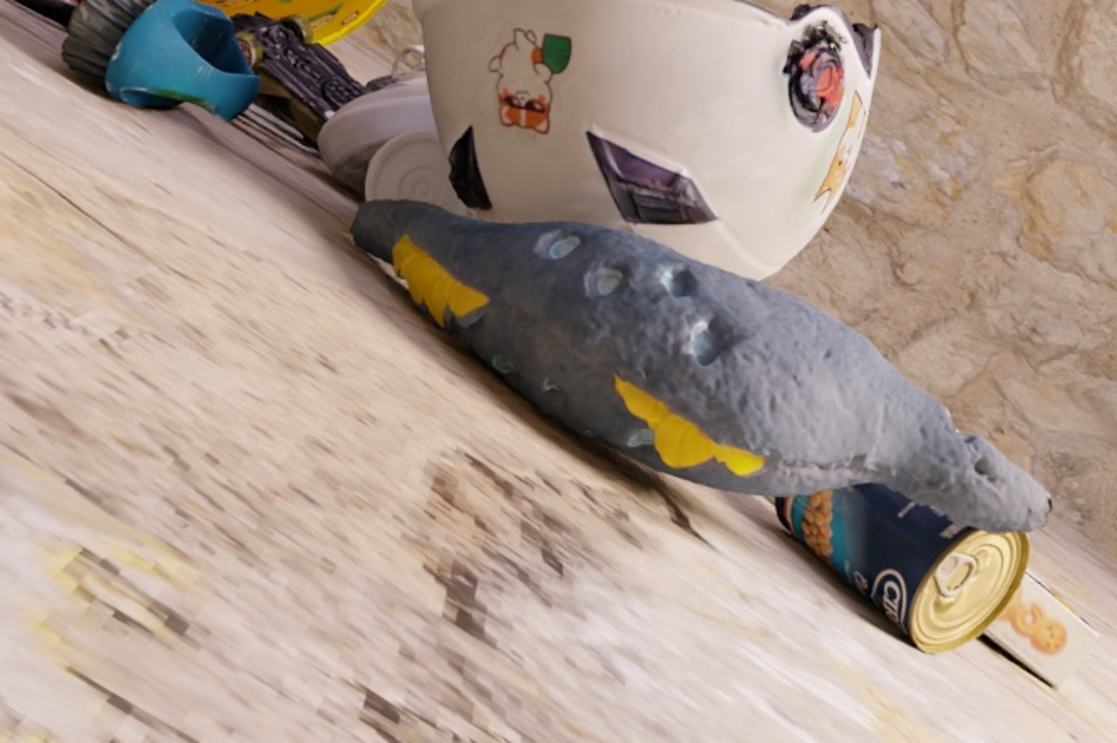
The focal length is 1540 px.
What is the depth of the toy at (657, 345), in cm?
67.6
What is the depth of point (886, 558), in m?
0.72
